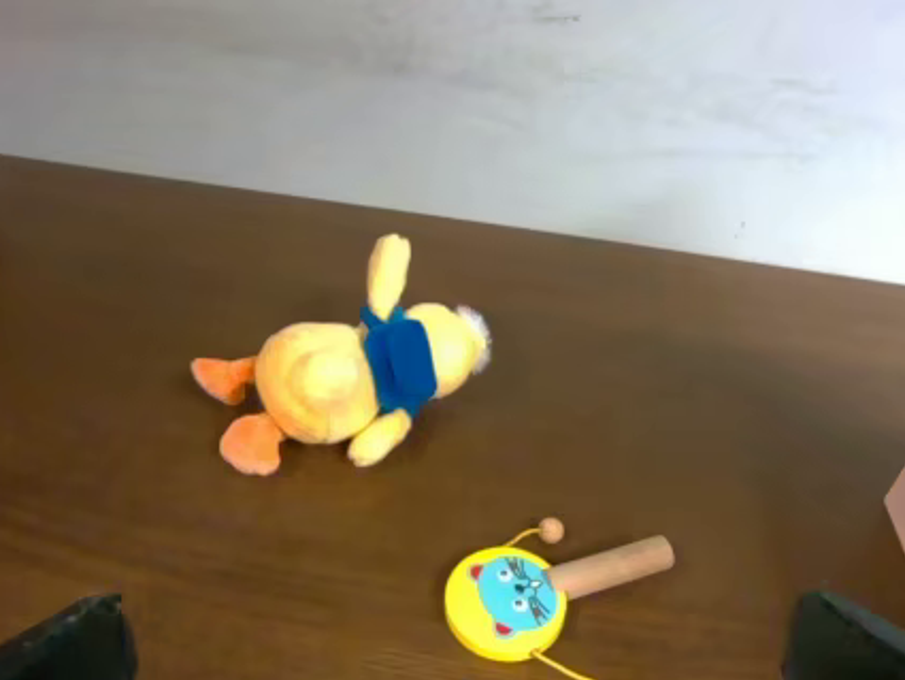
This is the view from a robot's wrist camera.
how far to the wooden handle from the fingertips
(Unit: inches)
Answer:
The wooden handle lies roughly 8.4 inches from the fingertips.
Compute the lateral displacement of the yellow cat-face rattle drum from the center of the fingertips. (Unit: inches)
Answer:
The side-to-side move that centers the gripper on the yellow cat-face rattle drum is 0.7 inches to the right.
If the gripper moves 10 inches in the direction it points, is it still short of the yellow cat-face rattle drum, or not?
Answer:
No.
